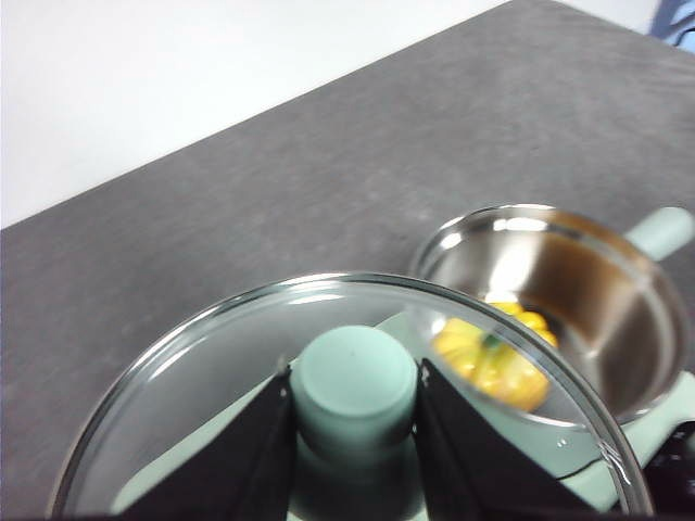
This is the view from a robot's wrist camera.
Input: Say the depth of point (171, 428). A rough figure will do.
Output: Roughly 0.15m.
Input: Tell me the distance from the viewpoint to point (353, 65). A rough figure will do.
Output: Roughly 0.72m.
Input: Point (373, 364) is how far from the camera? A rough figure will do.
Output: Roughly 0.11m.
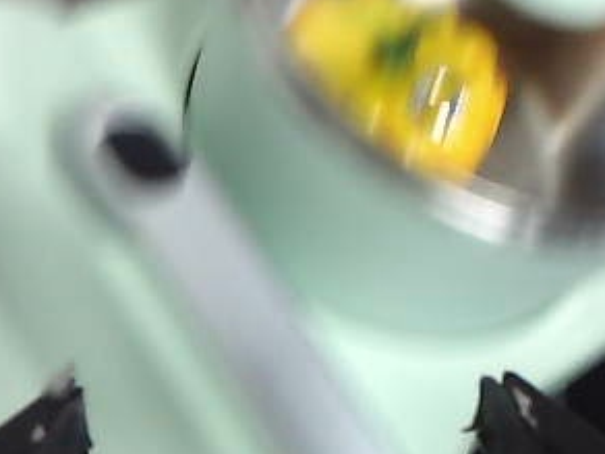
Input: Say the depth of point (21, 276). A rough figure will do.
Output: Roughly 0.24m.
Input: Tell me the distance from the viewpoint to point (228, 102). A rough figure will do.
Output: Roughly 0.25m.
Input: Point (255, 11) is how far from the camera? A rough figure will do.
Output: Roughly 0.23m.
